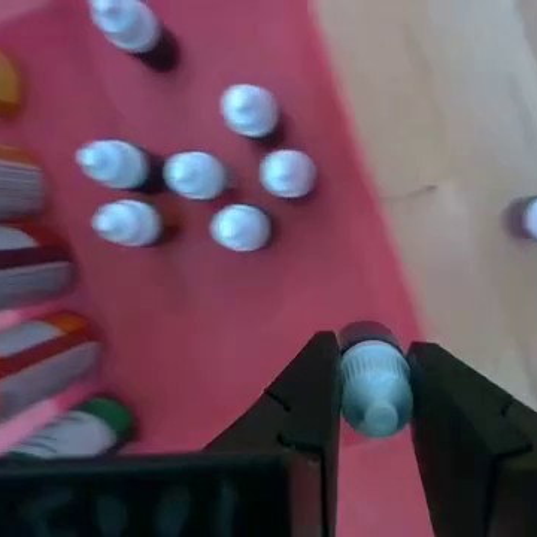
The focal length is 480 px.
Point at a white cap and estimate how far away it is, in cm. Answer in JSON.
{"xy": [290, 170], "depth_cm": 16.9}
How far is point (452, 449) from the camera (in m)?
0.071
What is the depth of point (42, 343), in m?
0.186
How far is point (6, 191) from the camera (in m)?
0.190
